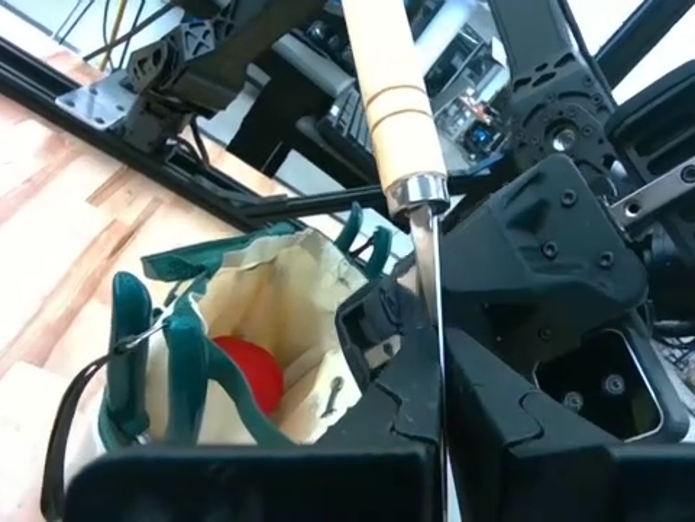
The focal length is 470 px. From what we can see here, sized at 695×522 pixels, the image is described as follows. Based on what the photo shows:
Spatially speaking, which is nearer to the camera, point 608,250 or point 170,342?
point 608,250

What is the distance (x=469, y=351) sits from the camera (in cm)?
8.8

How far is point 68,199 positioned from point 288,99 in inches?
21.41

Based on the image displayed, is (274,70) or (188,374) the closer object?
(188,374)

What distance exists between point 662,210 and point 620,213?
0.039 feet

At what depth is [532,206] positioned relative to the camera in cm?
13.6

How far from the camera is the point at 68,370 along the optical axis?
33.9 cm

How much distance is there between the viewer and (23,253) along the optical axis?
392 millimetres

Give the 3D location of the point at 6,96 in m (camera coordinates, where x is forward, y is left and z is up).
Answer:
(0.519, 0.348, 0.169)

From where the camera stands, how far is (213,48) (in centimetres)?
45.3

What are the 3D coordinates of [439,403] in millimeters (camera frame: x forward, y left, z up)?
(71, -14, -22)

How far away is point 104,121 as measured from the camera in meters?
0.530

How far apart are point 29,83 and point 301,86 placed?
18.75 inches

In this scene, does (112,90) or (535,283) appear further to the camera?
(112,90)

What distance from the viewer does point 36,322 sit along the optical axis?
35.4cm

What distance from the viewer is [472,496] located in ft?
0.247

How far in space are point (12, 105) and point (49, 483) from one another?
0.410m

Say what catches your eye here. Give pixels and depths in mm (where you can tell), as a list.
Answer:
- handle (385, 87): 115 mm
- bag (262, 319)
